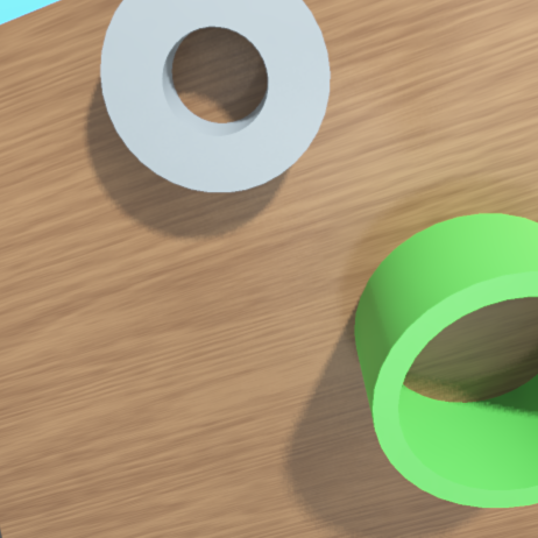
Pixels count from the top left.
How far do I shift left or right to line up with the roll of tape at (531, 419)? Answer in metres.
Right: 0.093 metres

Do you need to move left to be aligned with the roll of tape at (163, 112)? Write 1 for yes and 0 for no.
1

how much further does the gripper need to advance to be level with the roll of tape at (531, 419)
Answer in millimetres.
112 millimetres

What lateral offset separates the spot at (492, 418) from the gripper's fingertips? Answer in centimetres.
Right: 8.1 centimetres

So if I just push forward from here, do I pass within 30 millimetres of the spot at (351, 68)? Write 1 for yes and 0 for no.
0

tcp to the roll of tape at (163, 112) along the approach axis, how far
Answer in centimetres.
11.2 centimetres

